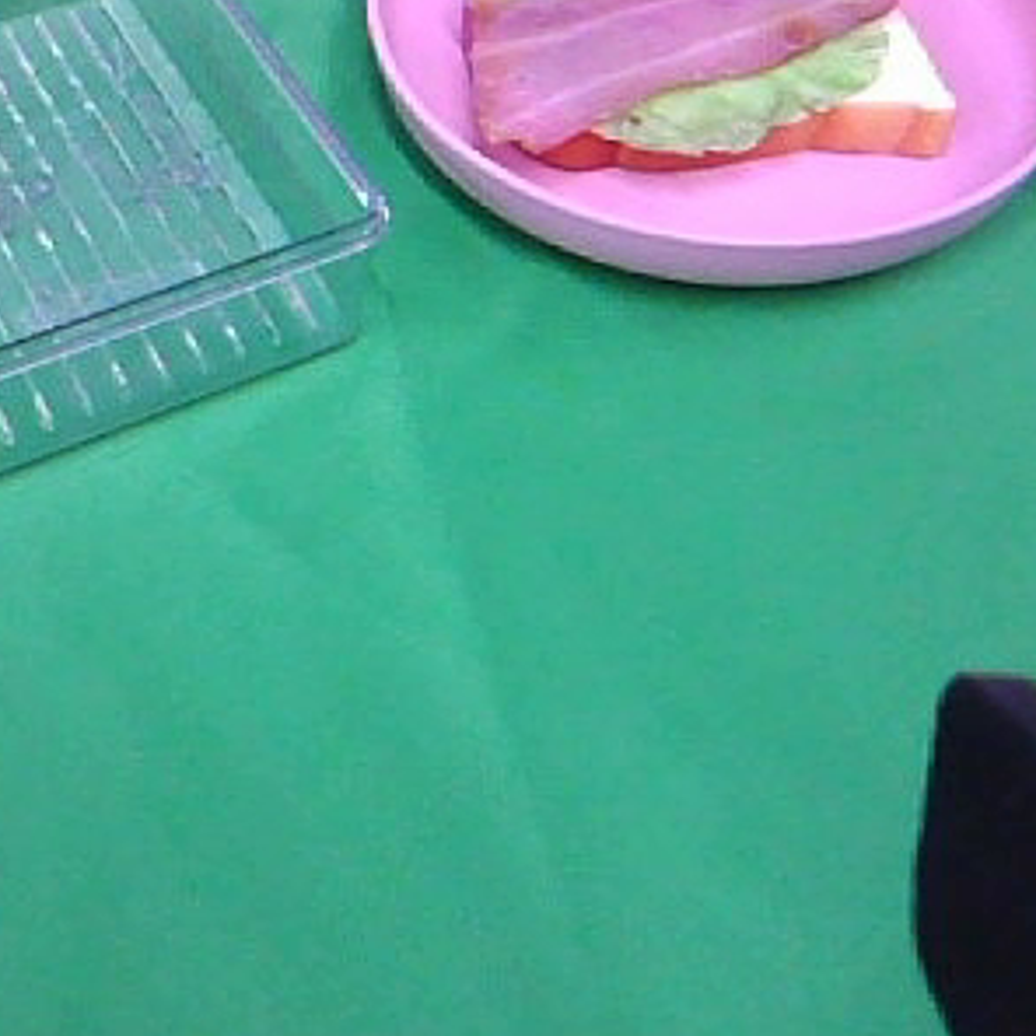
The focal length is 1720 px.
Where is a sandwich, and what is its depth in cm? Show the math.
Position in the image: (715, 26)
Opposite edges: (466, 40), (906, 14)
Size in the image = √((906 − 466)² + (40 − 14)²) = 441 px
Actual size ≈ 13.5 cm
Distance = focal length × actual size ÷ size in the image = 1720 × 13.5 ÷ 441 = 52.7 cm
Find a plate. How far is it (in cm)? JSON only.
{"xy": [803, 218], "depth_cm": 49.7}
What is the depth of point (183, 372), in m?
0.451
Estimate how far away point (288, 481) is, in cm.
44.2
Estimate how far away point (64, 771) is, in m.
0.389
